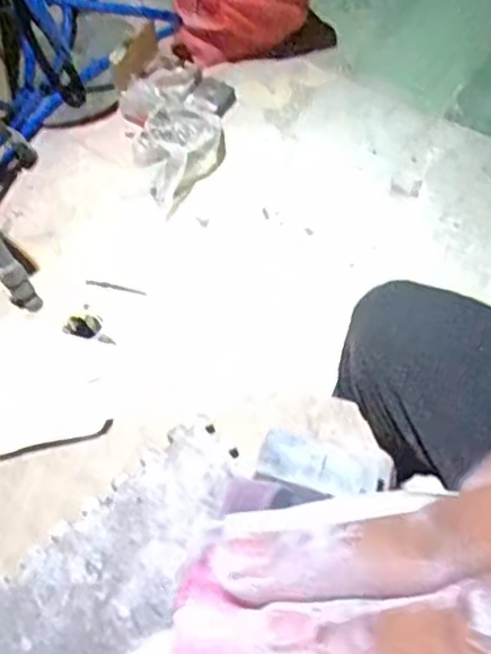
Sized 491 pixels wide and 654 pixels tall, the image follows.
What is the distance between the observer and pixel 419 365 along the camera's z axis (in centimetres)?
56.9

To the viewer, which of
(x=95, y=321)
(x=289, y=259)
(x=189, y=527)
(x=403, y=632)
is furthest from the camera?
(x=289, y=259)

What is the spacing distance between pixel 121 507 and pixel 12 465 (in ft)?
0.353

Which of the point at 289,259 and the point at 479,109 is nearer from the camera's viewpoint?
the point at 289,259

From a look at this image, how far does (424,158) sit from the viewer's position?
4.288 ft

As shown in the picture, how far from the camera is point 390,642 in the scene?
0.534 ft

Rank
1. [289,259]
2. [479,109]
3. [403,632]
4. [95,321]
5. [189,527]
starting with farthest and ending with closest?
1. [479,109]
2. [289,259]
3. [95,321]
4. [189,527]
5. [403,632]

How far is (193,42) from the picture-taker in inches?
55.03

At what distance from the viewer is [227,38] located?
1373 millimetres

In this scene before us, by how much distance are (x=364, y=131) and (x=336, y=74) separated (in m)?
0.152

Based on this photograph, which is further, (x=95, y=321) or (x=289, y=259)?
(x=289, y=259)

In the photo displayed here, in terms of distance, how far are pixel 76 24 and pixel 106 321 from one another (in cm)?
58.2

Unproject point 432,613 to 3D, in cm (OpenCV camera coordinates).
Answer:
(4.0, 6.2, 16.4)

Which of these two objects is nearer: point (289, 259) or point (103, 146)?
point (289, 259)

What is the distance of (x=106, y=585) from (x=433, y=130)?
1.023 m

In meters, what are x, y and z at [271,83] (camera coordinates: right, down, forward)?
(0.047, -0.445, 1.396)

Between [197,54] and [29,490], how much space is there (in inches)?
39.74

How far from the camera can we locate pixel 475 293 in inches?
46.82

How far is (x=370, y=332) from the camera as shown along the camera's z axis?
0.598m

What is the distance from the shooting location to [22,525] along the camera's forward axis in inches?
24.48

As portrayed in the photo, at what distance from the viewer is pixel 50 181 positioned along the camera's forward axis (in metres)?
1.321

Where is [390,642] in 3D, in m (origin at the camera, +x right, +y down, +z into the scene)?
(0.031, 0.067, 0.163)

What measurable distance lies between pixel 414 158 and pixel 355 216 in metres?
0.165
